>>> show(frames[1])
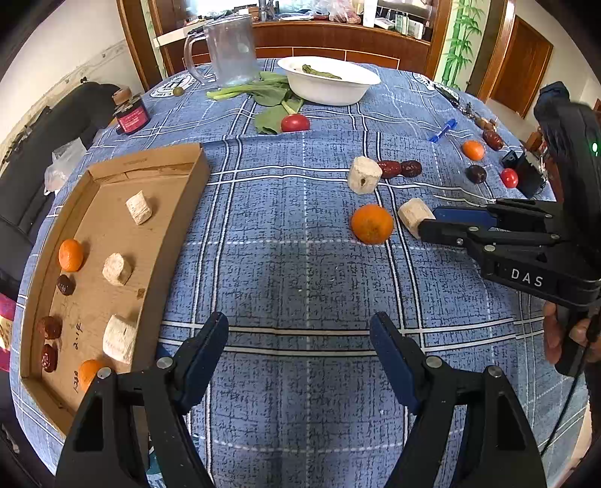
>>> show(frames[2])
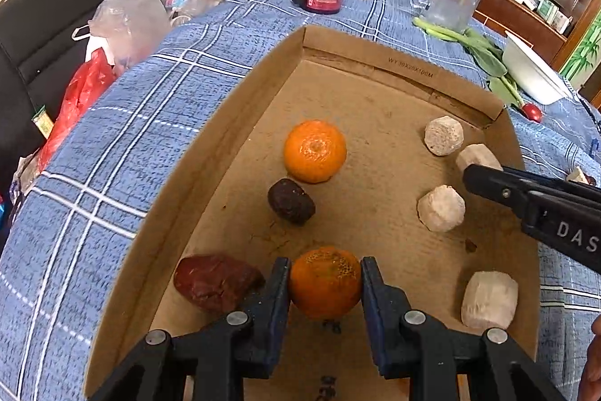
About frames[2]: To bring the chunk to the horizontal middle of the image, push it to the left.
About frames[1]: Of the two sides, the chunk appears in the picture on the left.
